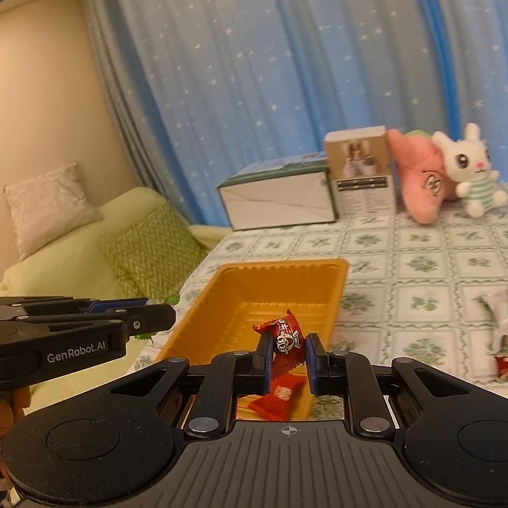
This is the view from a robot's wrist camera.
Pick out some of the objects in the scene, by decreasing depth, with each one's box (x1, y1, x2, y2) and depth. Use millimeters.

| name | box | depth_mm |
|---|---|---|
| blue curtain | [84, 0, 204, 223] | 1244 |
| green pillow | [98, 203, 206, 300] | 1193 |
| white green box | [218, 152, 336, 231] | 635 |
| brown cardboard box | [324, 126, 396, 217] | 585 |
| pink plush toy | [387, 129, 458, 225] | 545 |
| orange plastic tray | [158, 259, 348, 421] | 490 |
| white rabbit plush toy | [432, 123, 508, 218] | 470 |

